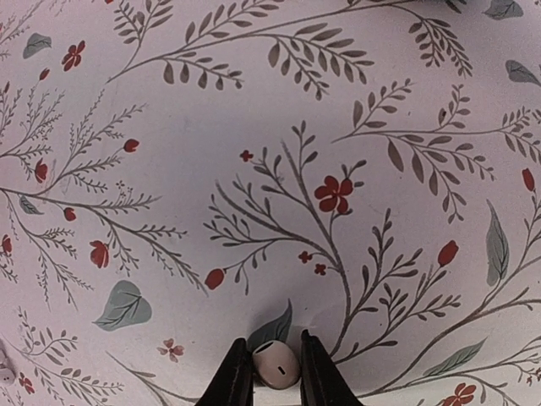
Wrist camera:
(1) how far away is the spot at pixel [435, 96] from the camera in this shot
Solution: around 3.6 inches
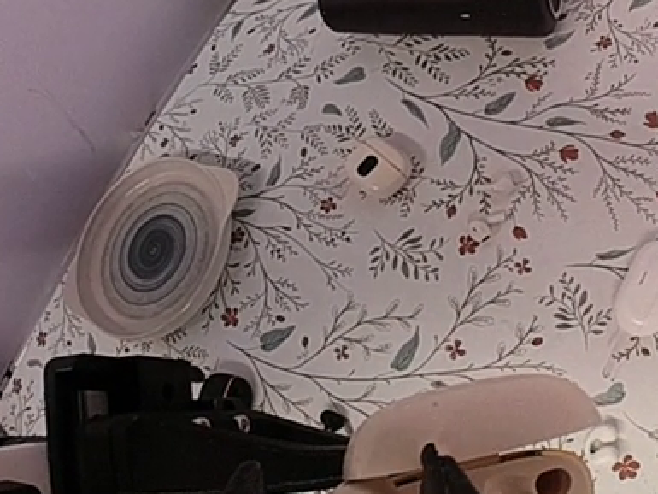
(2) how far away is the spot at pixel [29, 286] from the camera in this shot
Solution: around 25.4 inches
